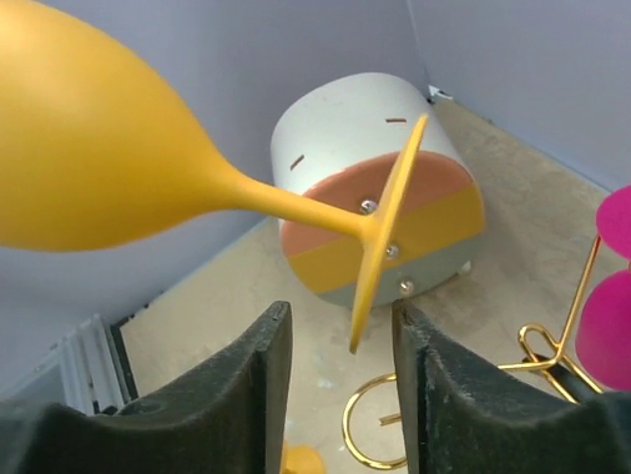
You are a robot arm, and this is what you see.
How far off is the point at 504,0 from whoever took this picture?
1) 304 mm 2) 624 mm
2
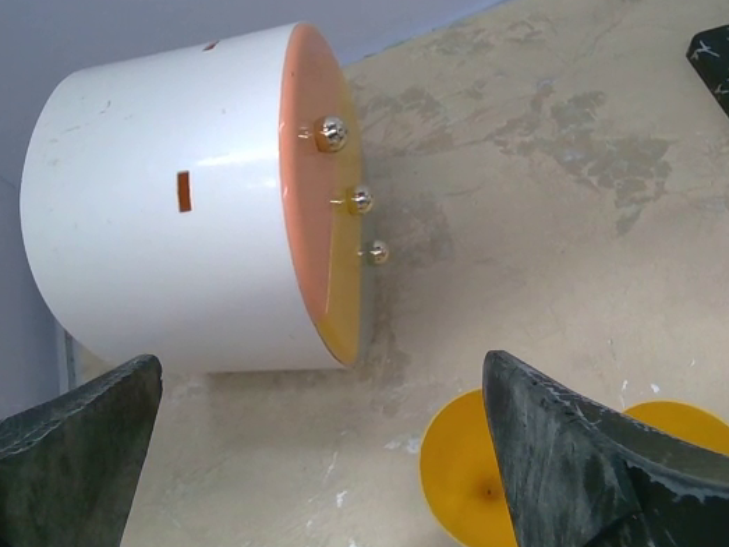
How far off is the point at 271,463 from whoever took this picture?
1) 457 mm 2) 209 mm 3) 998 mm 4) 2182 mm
1
